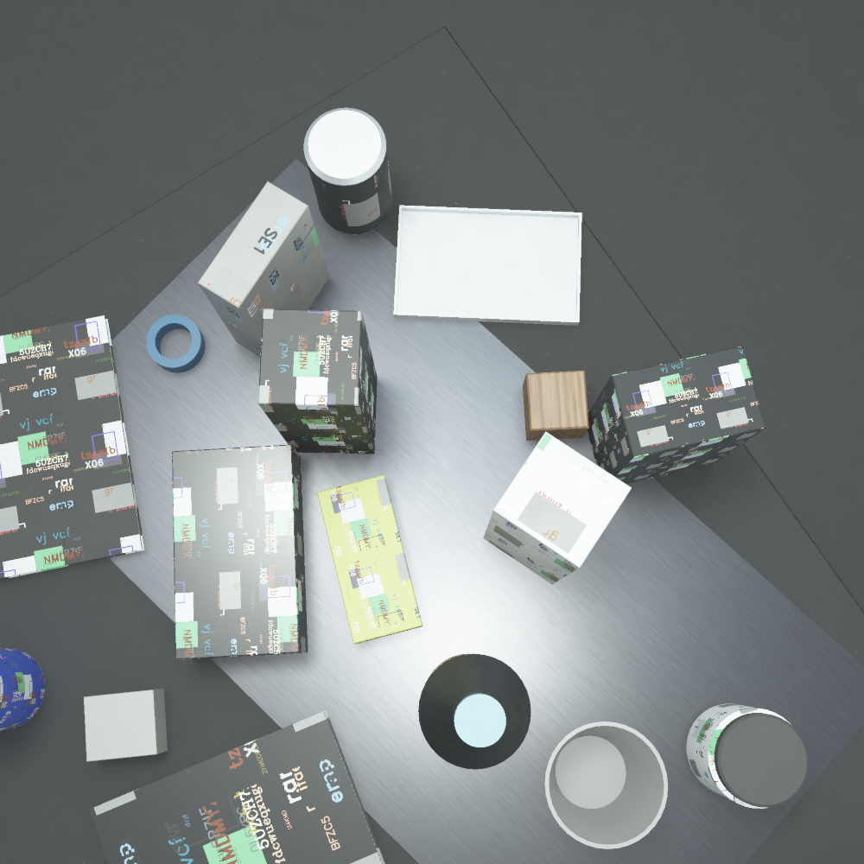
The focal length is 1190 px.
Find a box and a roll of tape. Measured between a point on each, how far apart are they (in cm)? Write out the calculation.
Box: pixel (238, 552), depth ≈ 94.4 cm
Roll of tape: pixel (168, 327), depth ≈ 103.1 cm
Offset in the image plane ≈ 20.2 cm
Depth offset = 103.1 − 94.4 = 8.7 cm
Total distance = √(offset in the image plane² + depth offset²) = √(20.2² + 8.7²) = 22.0 cm
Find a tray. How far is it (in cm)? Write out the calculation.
Position in the image: (488, 265)
Opposite edges: (396, 261), (579, 269)
Size in pixels = √((579 − 396)² + (269 − 261)²) = 183 px
Actual size ≈ 16.2 cm
Depth = focal length × actual size ÷ size in pixels = 1190 × 16.2 ÷ 183 = 105.3 cm
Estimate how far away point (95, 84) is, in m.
1.754
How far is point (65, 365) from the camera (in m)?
1.027
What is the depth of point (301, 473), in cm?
101.7
